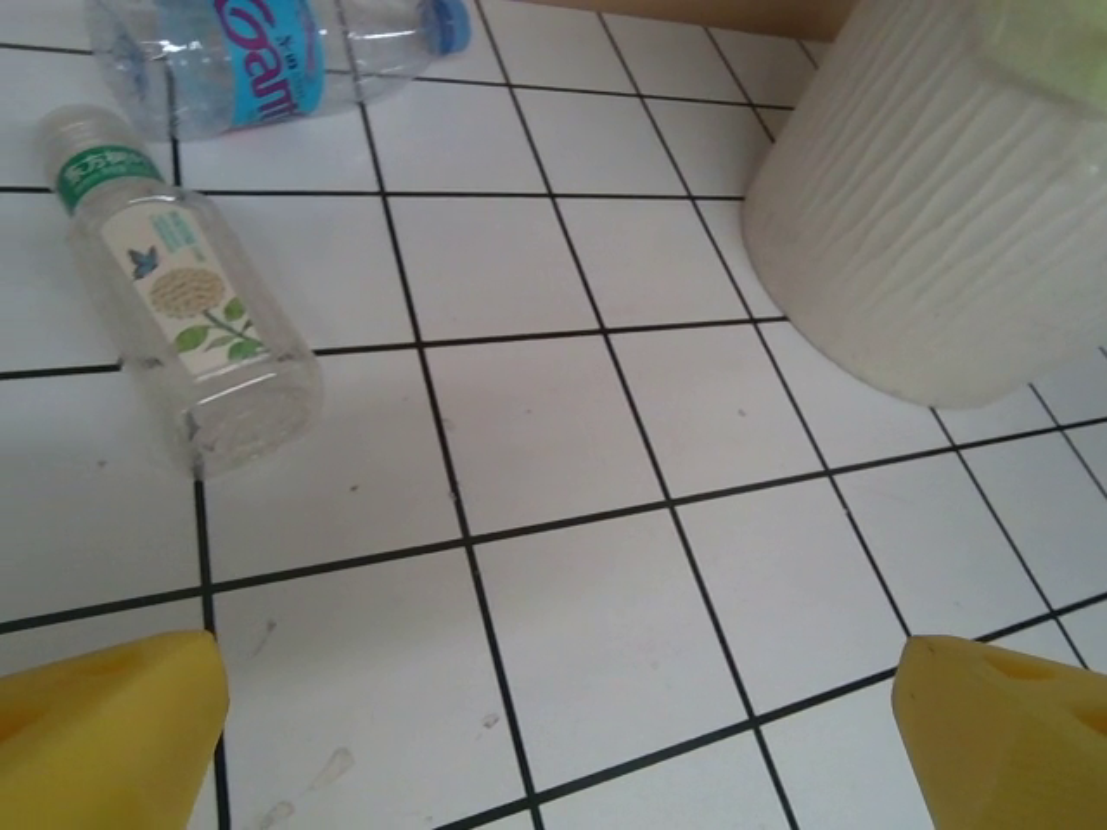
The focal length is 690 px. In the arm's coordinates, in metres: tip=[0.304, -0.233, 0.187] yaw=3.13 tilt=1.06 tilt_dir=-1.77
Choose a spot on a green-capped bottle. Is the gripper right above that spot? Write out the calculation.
Green-capped bottle: at (182, 312)
Spot straight below the gripper: (397, 778)
Gap right in the picture ≈ -0.099 m
Gap up in the picture ≈ 0.137 m
Picture right, in the arm's axes = (cos(yaw), sin(yaw)) = (cos(3.13), sin(3.13)) = (-1.000, 0.012)
Picture up, in the arm's axes = (-sin(yaw), cos(yaw)) = (-0.012, -1.000)
Move = gap right × picture right + gap up × picture up = -0.099 × (-1.000, 0.012) + 0.137 × (-0.012, -1.000) = (0.097, -0.138) m
Goal = tip + move = (0.304, -0.233) + (0.097, -0.138) = (0.401, -0.371) m
Length of the move = √(0.097² + (-0.138)²) = 0.169 m
Lined up (within 0.02 m)? 0.169 ≥ 0.02, so no
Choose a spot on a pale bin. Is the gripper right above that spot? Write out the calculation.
Pale bin: at (917, 208)
Spot straight below the gripper: (397, 778)
Gap right in the picture ≈ 0.199 m
Gap up in the picture ≈ 0.233 m
Picture right, in the arm's axes = (cos(yaw), sin(yaw)) = (cos(3.13), sin(3.13)) = (-1.000, 0.012)
Picture up, in the arm's axes = (-sin(yaw), cos(yaw)) = (-0.012, -1.000)
Move = gap right × picture right + gap up × picture up = 0.199 × (-1.000, 0.012) + 0.233 × (-0.012, -1.000) = (-0.202, -0.231) m
Goal = tip + move = (0.304, -0.233) + (-0.202, -0.231) = (0.102, -0.464) m
Length of the move = √((-0.202)² + (-0.231)²) = 0.307 m
Lined up (within 0.02 m)? 0.307 ≥ 0.02, so no
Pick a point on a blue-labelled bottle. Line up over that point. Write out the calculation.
Blue-labelled bottle: at (260, 44)
Spot straight below the gripper: (397, 778)
Gap right in the picture ≈ -0.105 m
Gap up in the picture ≈ 0.290 m
Picture right, in the arm's axes = (cos(yaw), sin(yaw)) = (cos(3.13), sin(3.13)) = (-1.000, 0.012)
Picture up, in the arm's axes = (-sin(yaw), cos(yaw)) = (-0.012, -1.000)
Move = gap right × picture right + gap up × picture up = -0.105 × (-1.000, 0.012) + 0.290 × (-0.012, -1.000) = (0.102, -0.291) m
Goal = tip + move = (0.304, -0.233) + (0.102, -0.291) = (0.406, -0.524) m
Length of the move = √(0.102² + (-0.291)²) = 0.308 m
Lined up already (within 0.02 m)? 0.308 ≥ 0.02, so no
